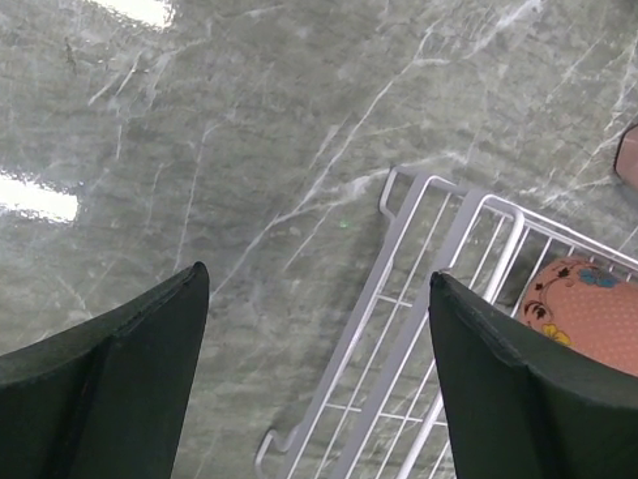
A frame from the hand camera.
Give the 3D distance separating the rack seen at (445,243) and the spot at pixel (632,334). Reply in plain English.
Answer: Approximately 15.9 cm.
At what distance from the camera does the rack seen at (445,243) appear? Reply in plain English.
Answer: 27.9 cm, roughly.
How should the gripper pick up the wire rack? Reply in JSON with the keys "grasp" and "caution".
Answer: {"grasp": "close the fingers around one of the thicker outer bars", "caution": "lift slowly and keep it level so that nothing inside tips out"}
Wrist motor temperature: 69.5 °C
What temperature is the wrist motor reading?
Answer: 69.5 °C
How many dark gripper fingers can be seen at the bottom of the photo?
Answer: There are two dark gripper fingers.
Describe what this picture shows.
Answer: Seen from above between two dark gripper fingers, a pale wire rack holding a pinkish item with a flower pattern stands on a shiny grey marble-look surface.
